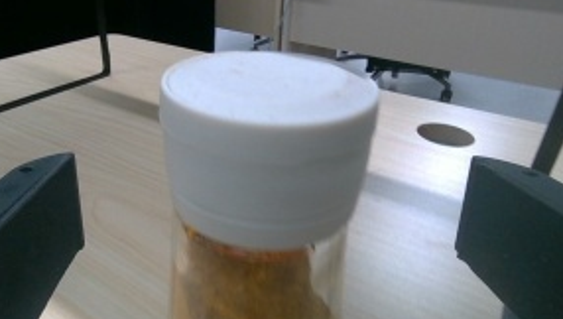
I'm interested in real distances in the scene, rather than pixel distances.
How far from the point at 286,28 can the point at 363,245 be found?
1610mm

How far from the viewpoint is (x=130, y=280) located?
0.662 ft

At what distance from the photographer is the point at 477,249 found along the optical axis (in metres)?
0.10

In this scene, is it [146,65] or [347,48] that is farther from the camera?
[347,48]

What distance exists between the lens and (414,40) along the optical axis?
1504mm

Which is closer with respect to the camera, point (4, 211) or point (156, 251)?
point (4, 211)

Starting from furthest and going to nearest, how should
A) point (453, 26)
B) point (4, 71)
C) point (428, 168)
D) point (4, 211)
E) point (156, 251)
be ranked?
point (453, 26) → point (4, 71) → point (428, 168) → point (156, 251) → point (4, 211)

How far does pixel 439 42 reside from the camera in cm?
146.5

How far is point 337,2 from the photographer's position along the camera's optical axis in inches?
62.63

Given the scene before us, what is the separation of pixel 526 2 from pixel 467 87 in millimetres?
1028

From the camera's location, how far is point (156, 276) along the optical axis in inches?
8.13

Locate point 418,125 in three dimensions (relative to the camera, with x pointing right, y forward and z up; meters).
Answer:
(0.115, 0.381, 0.030)

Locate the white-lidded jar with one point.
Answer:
[268,130]

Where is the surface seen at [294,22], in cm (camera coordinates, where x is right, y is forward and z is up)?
(4.8, 171.9, 55.0)

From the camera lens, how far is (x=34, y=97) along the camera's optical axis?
369 millimetres

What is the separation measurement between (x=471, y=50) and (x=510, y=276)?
4.902 ft

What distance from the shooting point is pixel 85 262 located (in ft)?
0.68

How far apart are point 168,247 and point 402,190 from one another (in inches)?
6.10
